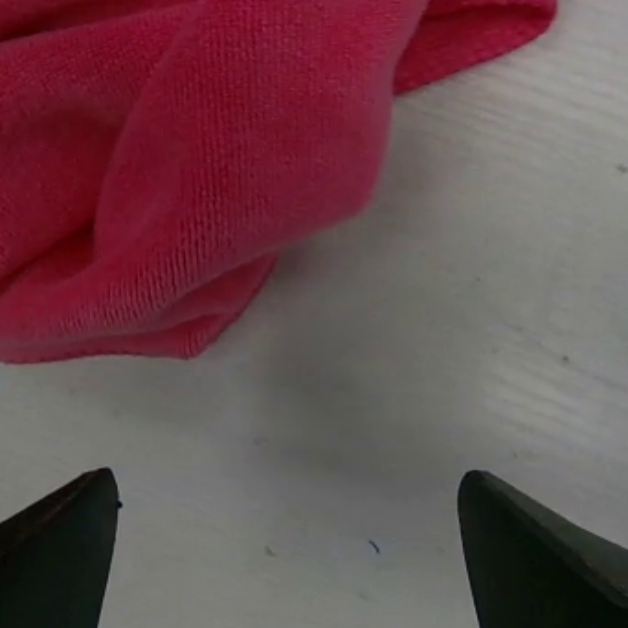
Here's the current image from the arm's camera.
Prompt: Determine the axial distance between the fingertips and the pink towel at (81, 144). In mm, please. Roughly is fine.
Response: 56

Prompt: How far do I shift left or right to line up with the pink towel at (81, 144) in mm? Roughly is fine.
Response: 43 left

